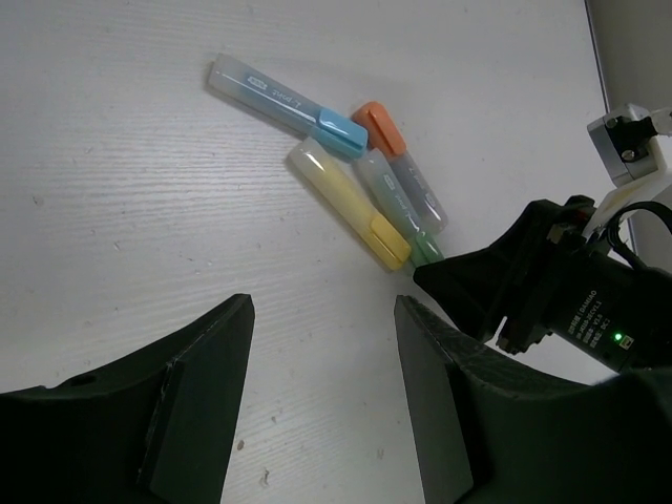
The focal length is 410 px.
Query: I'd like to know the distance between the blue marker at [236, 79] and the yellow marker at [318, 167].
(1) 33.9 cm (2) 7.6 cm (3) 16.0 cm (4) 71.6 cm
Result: (2) 7.6 cm
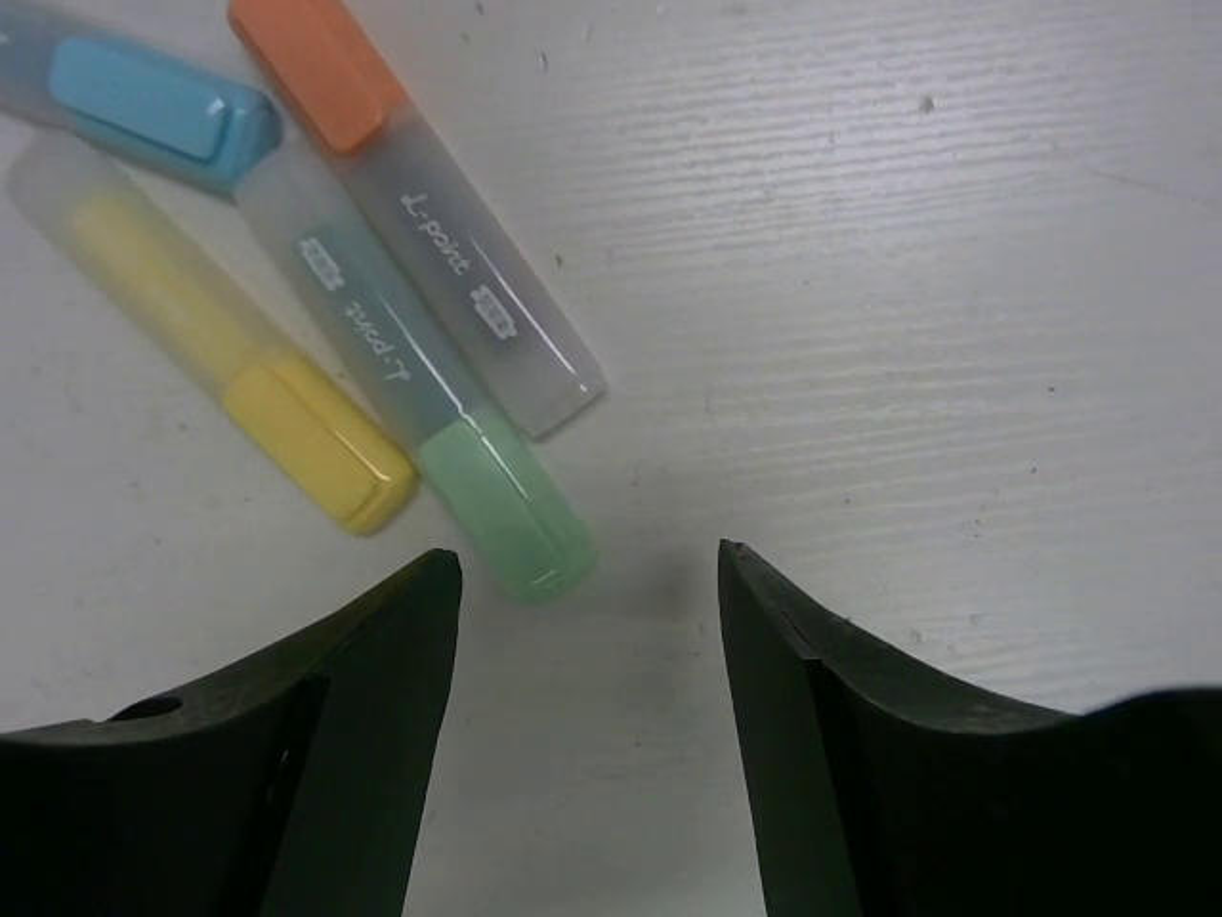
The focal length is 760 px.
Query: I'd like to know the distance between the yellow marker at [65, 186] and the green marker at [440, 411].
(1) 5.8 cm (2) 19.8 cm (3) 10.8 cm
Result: (3) 10.8 cm
